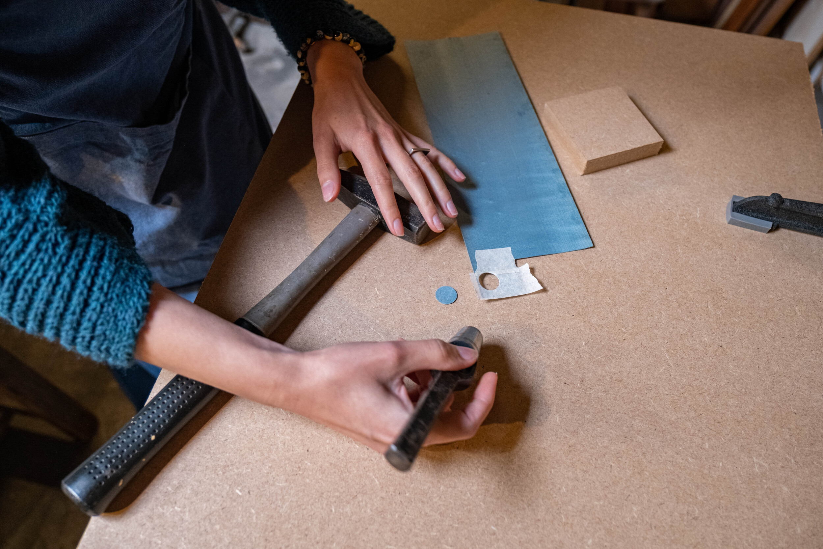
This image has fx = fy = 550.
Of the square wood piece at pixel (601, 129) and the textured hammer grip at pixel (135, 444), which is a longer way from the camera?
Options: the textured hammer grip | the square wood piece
the square wood piece
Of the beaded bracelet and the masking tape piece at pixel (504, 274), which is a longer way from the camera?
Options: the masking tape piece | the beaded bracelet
the beaded bracelet
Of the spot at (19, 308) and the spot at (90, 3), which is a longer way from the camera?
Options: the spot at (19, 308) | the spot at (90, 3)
the spot at (90, 3)
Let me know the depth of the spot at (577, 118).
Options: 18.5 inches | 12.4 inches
18.5 inches
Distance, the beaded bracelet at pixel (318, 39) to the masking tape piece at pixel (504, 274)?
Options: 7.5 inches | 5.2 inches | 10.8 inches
10.8 inches
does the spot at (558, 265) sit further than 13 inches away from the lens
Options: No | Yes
Yes
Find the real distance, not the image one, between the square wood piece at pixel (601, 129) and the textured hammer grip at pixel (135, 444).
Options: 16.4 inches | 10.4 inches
16.4 inches
